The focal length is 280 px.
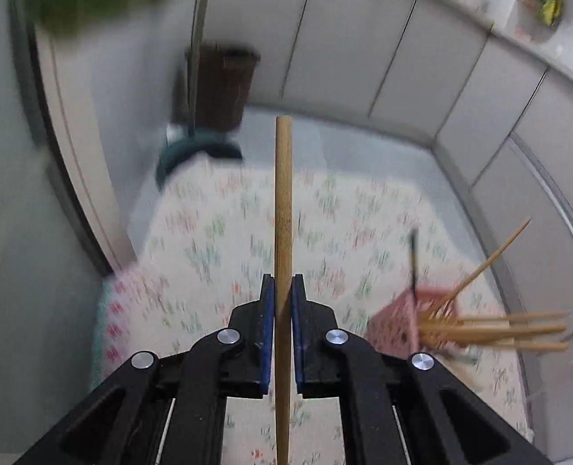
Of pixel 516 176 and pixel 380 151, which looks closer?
pixel 516 176

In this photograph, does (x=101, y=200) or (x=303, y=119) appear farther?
(x=303, y=119)

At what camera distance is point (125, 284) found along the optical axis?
302 millimetres

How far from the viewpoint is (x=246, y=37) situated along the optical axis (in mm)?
850

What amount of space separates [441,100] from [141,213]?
132.8 centimetres

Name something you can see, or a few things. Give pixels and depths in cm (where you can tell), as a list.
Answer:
- floral tablecloth [213, 236]: 37.0 cm
- pink perforated holder [397, 323]: 27.8 cm
- bamboo chopstick [283, 201]

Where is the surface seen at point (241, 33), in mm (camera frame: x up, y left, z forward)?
(746, 171, 835)

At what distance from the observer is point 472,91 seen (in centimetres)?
92.2

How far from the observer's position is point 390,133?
4.040 feet

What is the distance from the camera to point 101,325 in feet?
0.882

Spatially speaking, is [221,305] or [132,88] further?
[132,88]

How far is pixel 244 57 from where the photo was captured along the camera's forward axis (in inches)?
33.38

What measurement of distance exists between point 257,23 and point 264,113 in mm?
399

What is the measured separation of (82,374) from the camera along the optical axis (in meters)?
0.233

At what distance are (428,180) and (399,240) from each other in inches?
33.02

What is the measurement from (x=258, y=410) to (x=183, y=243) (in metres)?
0.232

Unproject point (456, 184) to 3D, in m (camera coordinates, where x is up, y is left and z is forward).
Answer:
(0.210, -0.779, 1.077)

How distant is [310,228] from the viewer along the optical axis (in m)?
0.414
